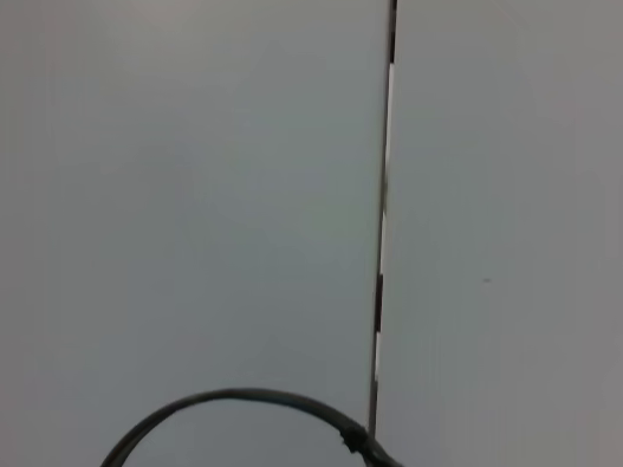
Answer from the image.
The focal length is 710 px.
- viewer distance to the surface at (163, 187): 22 inches
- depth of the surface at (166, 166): 22 inches
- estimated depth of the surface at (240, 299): 21 inches
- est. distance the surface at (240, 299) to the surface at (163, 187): 4 inches
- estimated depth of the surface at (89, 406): 22 inches
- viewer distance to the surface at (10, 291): 23 inches
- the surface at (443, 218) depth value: 20 inches
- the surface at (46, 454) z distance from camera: 22 inches
